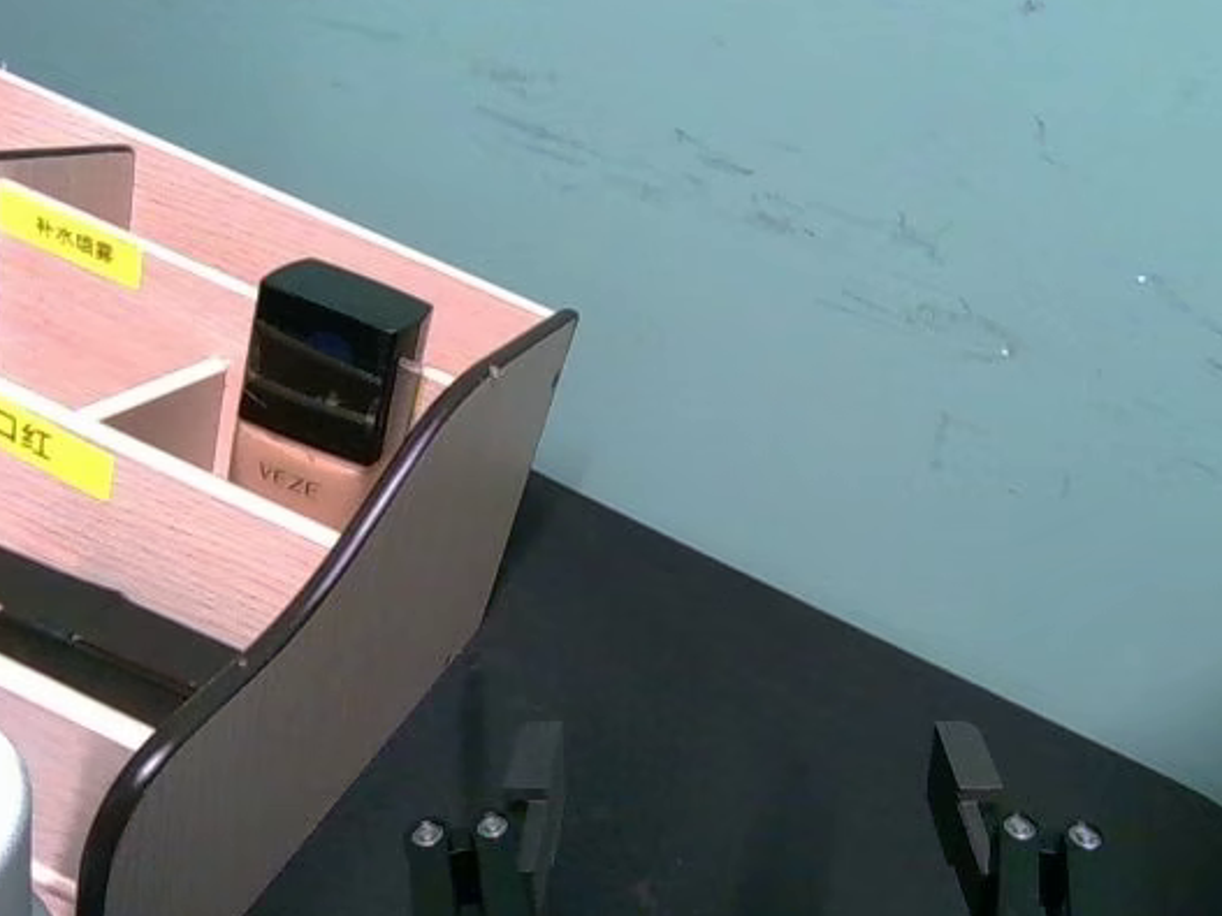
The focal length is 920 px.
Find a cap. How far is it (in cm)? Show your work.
Pixel: (328, 386)
Edges: (311, 446), (353, 275)
Size in the image = sqrt((353 - 311)^2 + (446 - 275)^2) = 176 px
Physical size ≈ 4.6 cm
Distance from the camera = focal length * physical size / size in the image = 920 * 4.6 / 176 = 24.0 cm
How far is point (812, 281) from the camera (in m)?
0.425
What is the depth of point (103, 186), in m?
0.304
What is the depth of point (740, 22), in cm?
39.2
